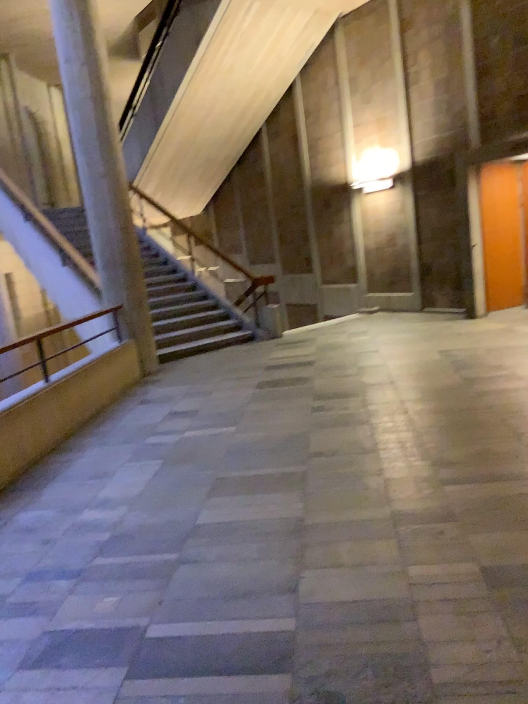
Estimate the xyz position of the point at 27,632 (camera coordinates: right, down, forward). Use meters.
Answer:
(-0.95, 1.17, 2.36)

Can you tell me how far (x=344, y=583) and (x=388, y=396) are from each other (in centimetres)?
256

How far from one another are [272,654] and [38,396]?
128 inches

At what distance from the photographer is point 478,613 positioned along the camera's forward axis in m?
2.12

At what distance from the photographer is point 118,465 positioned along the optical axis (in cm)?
412

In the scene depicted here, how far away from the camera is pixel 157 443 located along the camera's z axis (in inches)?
175

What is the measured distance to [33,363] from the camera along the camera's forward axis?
482cm

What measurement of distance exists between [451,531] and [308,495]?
85 cm

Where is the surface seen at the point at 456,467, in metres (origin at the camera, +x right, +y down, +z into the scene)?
(1.11, 0.71, 3.36)

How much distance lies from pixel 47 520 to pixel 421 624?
224 centimetres

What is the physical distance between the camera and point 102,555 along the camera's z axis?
290 cm

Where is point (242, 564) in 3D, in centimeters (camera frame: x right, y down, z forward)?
(-9, 100, 266)

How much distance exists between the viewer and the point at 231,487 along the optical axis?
11.5 feet

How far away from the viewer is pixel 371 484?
3295 millimetres

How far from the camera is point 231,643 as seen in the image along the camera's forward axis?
7.00 feet

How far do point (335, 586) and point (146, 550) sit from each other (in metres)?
1.01

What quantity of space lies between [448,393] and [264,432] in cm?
155

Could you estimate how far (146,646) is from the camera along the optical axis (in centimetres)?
219
